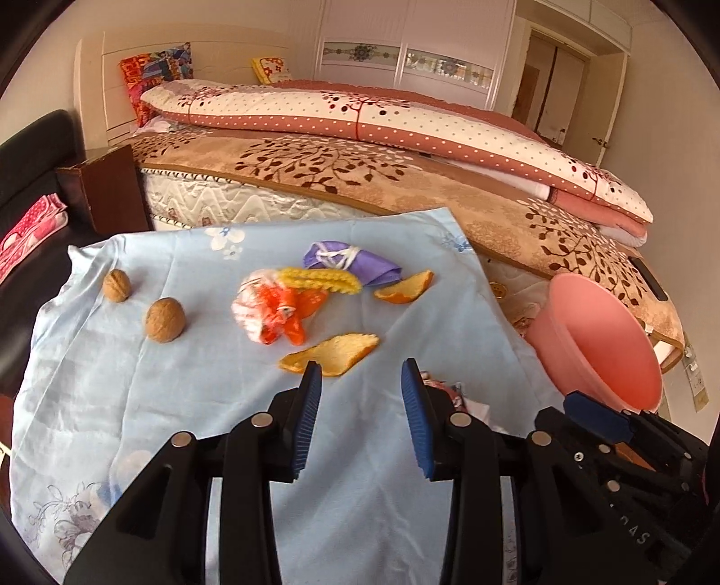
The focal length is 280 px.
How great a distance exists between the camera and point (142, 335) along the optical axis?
185 millimetres

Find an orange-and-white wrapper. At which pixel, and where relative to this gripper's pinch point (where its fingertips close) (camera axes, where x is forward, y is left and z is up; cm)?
(275,311), offset (6.1, 6.1, 2.5)

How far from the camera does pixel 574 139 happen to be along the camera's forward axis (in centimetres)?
198.4

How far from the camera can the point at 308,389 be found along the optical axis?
0.322 feet

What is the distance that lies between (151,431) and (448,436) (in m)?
0.189

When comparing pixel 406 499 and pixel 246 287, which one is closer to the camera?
pixel 406 499

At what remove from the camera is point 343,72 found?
79.70 inches

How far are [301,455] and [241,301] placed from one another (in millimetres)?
147

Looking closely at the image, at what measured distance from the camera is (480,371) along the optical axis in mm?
212

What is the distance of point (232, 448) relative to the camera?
62 millimetres

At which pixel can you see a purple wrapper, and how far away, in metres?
(349, 261), 0.252 metres

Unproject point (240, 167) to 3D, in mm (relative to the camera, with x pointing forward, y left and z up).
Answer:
(477, 243, 261)

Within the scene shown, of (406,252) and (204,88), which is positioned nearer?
(406,252)

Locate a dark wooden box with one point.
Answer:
(108,189)

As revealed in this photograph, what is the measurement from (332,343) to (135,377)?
0.549 ft

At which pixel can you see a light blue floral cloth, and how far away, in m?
(216, 396), 0.168 m

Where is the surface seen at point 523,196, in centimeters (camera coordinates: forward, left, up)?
(52.0, -36.7, 22.7)

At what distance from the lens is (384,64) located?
6.126 feet

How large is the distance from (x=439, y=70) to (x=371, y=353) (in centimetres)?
263.8

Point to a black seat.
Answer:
(32, 171)

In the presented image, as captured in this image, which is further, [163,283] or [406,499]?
[163,283]

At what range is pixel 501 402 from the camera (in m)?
0.191

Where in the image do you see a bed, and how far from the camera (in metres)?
(360, 180), 0.455 metres
